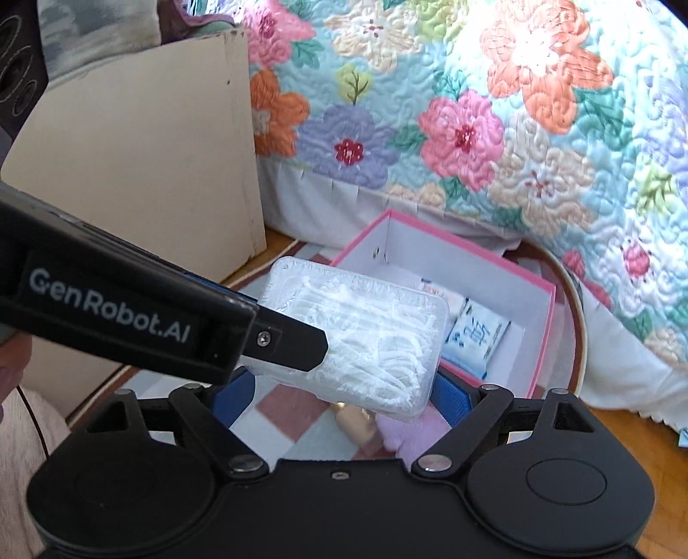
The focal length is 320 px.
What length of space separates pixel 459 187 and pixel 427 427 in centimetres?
34.5

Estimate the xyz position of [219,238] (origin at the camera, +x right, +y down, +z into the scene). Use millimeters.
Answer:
(-185, -91, 461)

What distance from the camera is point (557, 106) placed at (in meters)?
0.239

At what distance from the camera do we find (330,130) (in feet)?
1.467

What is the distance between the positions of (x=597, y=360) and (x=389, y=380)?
0.425 meters

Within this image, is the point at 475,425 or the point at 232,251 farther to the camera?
the point at 232,251

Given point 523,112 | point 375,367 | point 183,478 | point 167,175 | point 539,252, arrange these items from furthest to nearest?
point 539,252 → point 167,175 → point 523,112 → point 375,367 → point 183,478

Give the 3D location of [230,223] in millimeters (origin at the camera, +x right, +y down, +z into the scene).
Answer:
(-170, -114, 467)

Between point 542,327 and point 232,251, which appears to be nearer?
point 542,327

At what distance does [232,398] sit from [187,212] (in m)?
0.363

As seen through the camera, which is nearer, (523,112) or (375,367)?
(375,367)

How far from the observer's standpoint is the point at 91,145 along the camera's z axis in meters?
0.229

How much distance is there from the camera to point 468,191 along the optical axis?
43.4 centimetres

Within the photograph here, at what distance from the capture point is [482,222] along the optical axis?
1.488 feet

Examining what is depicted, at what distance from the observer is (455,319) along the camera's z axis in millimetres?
457

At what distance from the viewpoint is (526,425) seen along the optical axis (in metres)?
0.076

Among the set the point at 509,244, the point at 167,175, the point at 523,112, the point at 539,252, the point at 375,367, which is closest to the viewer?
the point at 375,367

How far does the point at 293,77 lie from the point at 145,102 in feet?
0.741

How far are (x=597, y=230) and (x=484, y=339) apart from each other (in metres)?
0.223

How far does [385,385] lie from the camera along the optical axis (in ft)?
0.388

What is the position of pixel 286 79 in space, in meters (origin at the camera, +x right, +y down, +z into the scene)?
(-0.080, -0.325, 0.393)

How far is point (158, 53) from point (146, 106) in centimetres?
6.5

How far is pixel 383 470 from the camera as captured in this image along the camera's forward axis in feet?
0.186
